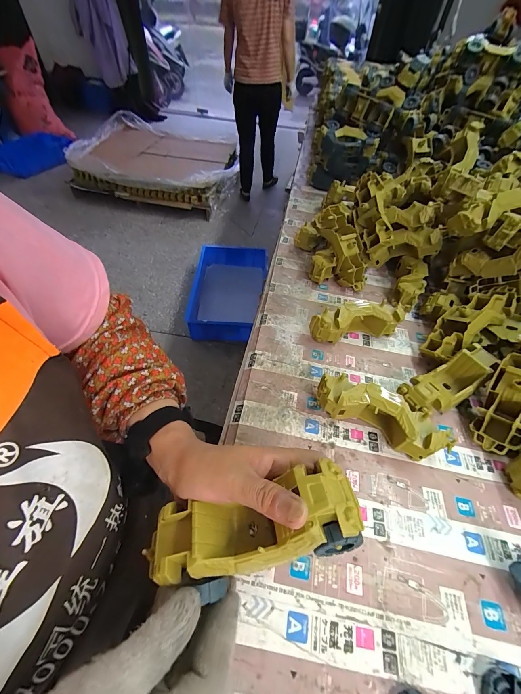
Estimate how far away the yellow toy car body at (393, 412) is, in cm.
36.9
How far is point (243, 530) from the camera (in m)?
0.196
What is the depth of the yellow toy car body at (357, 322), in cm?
48.3
